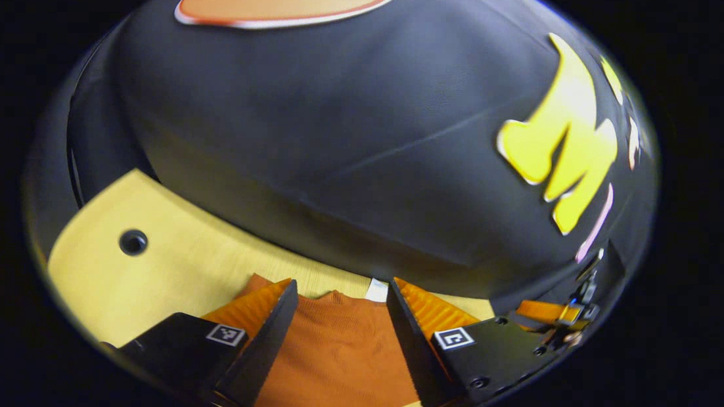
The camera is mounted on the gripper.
| camera-to-table at (181, 268) distance | 20.2 cm. |
| farther item, the garment at (332, 353) vs the surface at (234, 230) | The surface at (234, 230). |
| farther item, the surface at (375, 128) vs the surface at (292, 190) | The surface at (292, 190). |
| dist the table at (181, 268) to the garment at (332, 353) | 25.5 cm. |
| the surface at (338, 117) camera depth | 16.6 cm. |
| nearer to lens (the surface at (402, 190) / the surface at (424, 88)) | The surface at (424, 88). |
